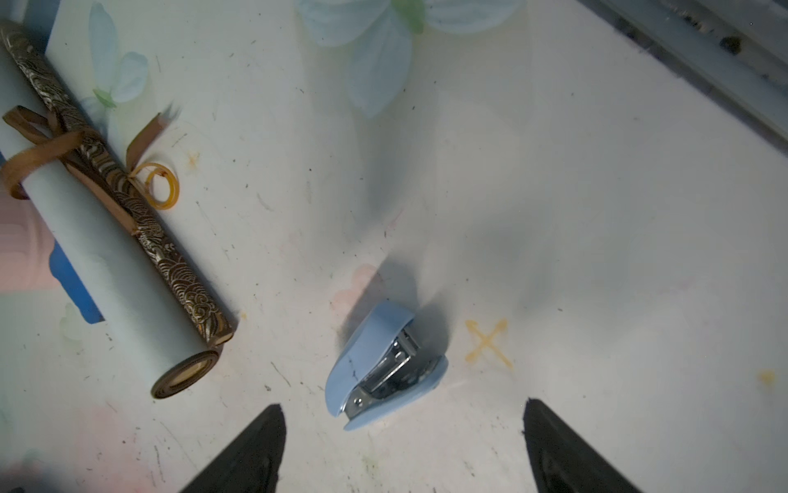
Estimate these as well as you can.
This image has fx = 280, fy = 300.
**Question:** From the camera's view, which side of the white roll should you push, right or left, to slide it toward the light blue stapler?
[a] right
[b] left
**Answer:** b

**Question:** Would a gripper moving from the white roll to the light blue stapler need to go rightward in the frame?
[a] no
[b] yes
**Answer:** b

